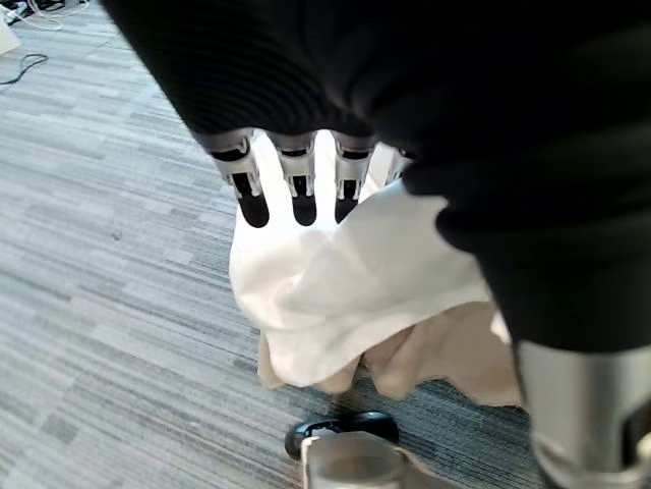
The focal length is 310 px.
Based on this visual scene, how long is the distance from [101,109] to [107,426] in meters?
0.96

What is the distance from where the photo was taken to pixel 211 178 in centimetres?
84.3

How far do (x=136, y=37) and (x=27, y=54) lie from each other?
5.802 ft

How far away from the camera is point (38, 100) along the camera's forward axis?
102.7 centimetres

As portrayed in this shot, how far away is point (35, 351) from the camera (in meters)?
0.61

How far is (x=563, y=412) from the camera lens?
67 millimetres

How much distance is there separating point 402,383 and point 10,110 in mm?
1463

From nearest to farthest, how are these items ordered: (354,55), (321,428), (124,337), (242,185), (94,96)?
(354,55) → (242,185) → (321,428) → (124,337) → (94,96)

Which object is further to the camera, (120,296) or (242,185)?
(120,296)

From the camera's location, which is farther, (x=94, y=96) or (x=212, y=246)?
(x=94, y=96)

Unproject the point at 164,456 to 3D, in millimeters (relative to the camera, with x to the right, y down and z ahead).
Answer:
(-282, 338, 514)

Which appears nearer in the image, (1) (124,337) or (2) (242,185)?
(2) (242,185)

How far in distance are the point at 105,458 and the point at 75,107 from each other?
1058 mm

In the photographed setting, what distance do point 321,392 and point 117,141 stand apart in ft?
3.05

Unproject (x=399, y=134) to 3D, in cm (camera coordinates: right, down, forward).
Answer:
(1.3, -2.3, 6.0)

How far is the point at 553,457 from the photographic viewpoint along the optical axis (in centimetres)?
7.2

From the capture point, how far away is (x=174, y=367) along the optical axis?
58.6 centimetres

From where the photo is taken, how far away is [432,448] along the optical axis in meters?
0.52

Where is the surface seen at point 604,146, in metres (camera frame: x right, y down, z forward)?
(0.039, -0.016, 0.045)

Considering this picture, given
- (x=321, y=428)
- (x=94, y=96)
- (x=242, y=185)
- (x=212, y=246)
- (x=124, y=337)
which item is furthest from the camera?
(x=94, y=96)

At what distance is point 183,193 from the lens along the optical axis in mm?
819

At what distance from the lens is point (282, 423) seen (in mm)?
538

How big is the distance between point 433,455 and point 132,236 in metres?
0.79
